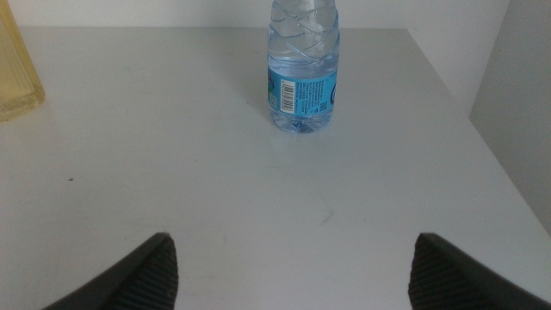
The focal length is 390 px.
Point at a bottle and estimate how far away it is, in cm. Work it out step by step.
Pixel: (303, 30)
Edge pixels: (268, 66), (337, 66)
Apparent size = 337 - 268 = 69 px
Actual size ~ 6.0 cm
Depth = focal length * actual size / apparent size = 390 * 6.0 / 69 = 33.9 cm
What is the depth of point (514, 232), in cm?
27.1
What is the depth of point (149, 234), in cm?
27.4
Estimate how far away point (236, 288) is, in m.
0.240
